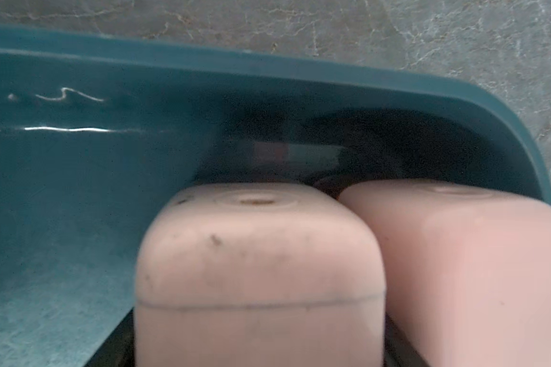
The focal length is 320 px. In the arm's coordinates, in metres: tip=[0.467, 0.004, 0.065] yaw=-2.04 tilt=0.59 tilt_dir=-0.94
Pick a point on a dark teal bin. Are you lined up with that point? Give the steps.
Dark teal bin: at (1, 150)
Where the gripper would land: (222, 270)
Offset right in the image ≈ -0.085 m
Offset up in the image ≈ 0.048 m
Image right, in the arm's axes = (cos(yaw), sin(yaw)) = (cos(-2.04), sin(-2.04)) = (-0.452, -0.892)
Image up, in the arm's axes = (-sin(yaw), cos(yaw)) = (0.892, -0.452)
Move = offset right × image right + offset up × image up = -0.085 × (-0.452, -0.892) + 0.048 × (0.892, -0.452) = (0.081, 0.054) m
Target = tip + move = (0.467, 0.004) + (0.081, 0.054) = (0.548, 0.058) m
Length of the move = √(0.081² + 0.054²) = 0.097 m
Lined up (within 0.02 m)? 0.097 ≥ 0.02, so no
